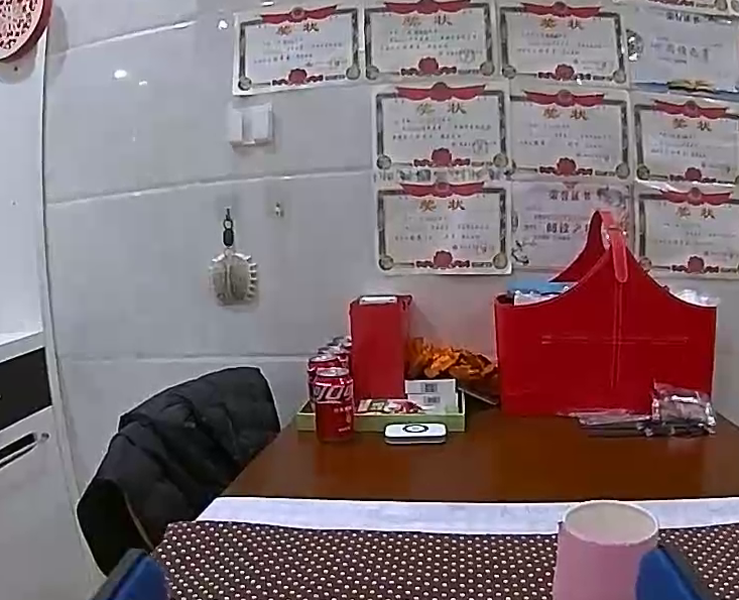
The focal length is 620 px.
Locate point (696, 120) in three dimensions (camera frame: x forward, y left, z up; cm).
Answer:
(115.5, -68.2, 40.3)

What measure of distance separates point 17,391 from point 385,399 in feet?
2.81

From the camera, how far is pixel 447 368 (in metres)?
1.16

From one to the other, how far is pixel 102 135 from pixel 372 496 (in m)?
1.08

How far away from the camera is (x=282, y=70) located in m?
1.27

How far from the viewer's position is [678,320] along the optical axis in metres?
1.01

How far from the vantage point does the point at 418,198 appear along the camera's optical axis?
1262 millimetres

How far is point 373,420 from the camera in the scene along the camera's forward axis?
102.8 cm

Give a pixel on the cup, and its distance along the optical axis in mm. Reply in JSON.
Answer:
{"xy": [601, 576], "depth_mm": 409}

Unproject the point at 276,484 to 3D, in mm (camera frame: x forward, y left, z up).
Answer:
(811, 128, -248)

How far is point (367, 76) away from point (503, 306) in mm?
564

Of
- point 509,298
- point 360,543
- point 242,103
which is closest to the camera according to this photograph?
point 360,543

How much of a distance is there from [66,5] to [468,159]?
1.08 m

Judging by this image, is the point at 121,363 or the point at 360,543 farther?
the point at 121,363

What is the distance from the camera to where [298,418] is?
1.05m

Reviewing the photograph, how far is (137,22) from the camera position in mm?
1300

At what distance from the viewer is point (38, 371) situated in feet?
4.44

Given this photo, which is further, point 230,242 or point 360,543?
point 230,242
